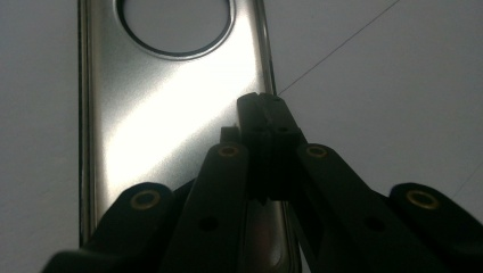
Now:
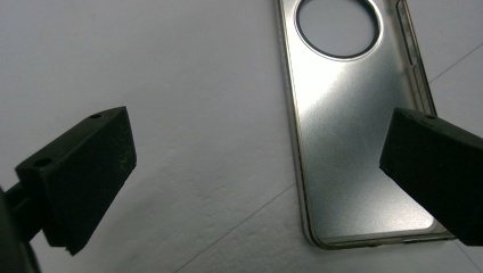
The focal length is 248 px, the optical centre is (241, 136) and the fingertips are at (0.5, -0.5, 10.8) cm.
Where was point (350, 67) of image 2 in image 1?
[192, 66]
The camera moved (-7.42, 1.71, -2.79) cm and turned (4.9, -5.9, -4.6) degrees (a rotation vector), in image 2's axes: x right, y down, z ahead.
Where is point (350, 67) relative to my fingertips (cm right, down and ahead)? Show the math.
In image 1: (192, 66)
Lens distortion: small
With the camera's turn undone = (192, 66) rotated by (-4.9, 5.9, 4.6) degrees = (224, 87)
Disparity in x = 224 - 350 = -126 px
Pixels from centre = 224 - 241 = -17 px
Depth = (focal length * move right - pixels from centre * move ahead) / disparity = (248 * (-7.42) - (-17) * (-2.79)) / (-126) = (-1840.16 - 47.43) / (-126) = -1887.59 / (-126) = 15.0 cm
Right of the camera = (x - centre x) * depth / focal length = (350 - 241) * 15.0 / 248 = 6.6 cm
Down from the camera = (y - centre y) * depth / focal length = (67 - 136) * 15.0 / 248 = -4.2 cm
From the fingertips = (right, down, depth) - fingertips = (6.6, -4.2, 15.0) - (0.5, -0.5, 10.8) = (6.1, -3.7, 4.2) cm
Would closing now pinch that exact spot? no
